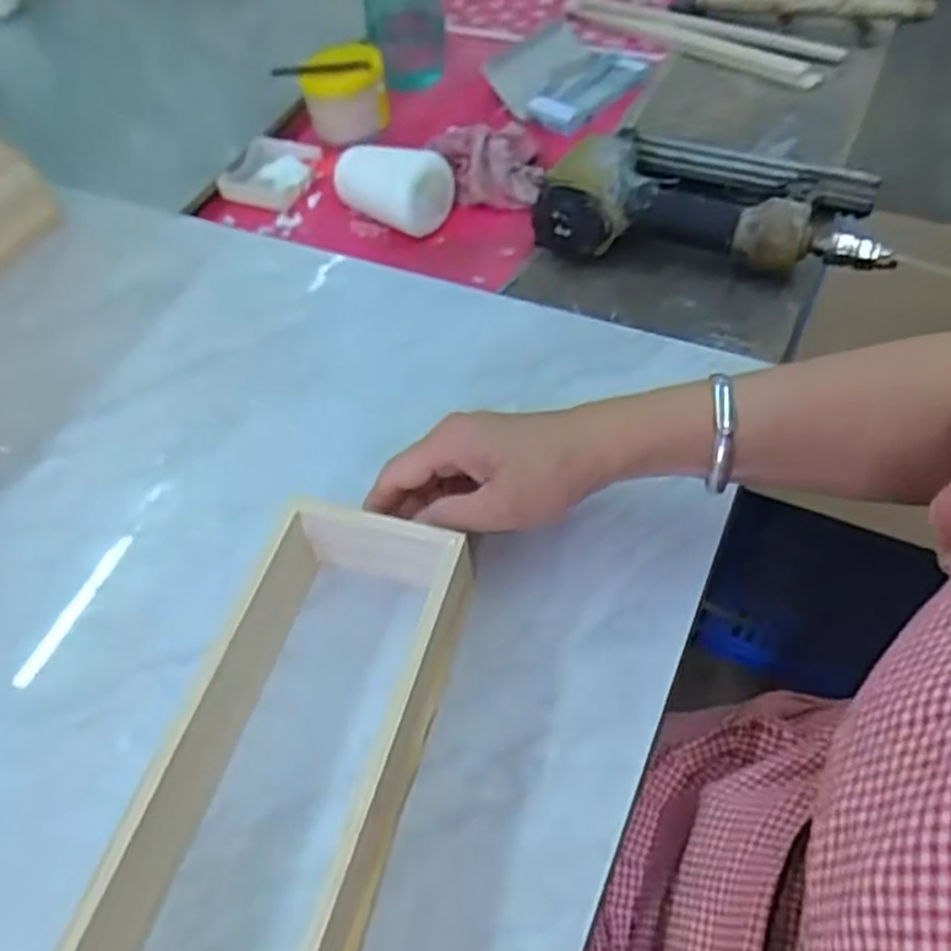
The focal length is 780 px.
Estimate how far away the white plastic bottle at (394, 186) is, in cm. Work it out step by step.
Edges: (334, 189), (455, 189)
Real size ≈ 10.2 cm
Size in the image = 455 − 334 = 121 px
Depth = focal length × real size ÷ size in the image = 780 × 10.2 ÷ 121 = 65.8 cm
